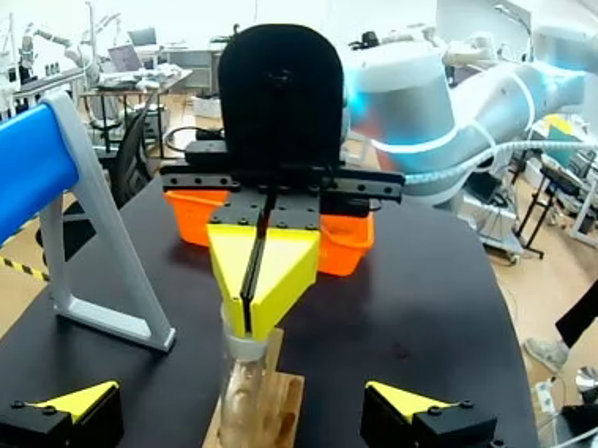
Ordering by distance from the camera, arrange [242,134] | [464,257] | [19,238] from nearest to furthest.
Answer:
1. [242,134]
2. [464,257]
3. [19,238]

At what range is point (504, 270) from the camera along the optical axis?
6.328 ft

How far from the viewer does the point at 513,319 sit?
61.11 inches

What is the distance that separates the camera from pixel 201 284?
0.421 m

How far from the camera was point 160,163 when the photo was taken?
2420 mm

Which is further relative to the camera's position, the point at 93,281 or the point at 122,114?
the point at 122,114

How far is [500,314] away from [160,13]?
6.090 metres

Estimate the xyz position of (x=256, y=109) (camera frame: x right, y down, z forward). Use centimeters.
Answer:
(-2.1, -6.2, 17.4)

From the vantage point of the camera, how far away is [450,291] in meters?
0.489

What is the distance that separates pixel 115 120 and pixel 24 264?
4.727 ft

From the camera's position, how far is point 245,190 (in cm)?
17.5

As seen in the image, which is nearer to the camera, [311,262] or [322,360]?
[311,262]

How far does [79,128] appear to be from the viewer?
21.0 cm

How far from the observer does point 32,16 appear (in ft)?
10.096

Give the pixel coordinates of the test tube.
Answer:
(245, 399)

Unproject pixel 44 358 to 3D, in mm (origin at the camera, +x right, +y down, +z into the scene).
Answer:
(-283, 148, 275)

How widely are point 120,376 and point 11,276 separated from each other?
5.401ft

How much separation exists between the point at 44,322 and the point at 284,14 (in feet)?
16.992
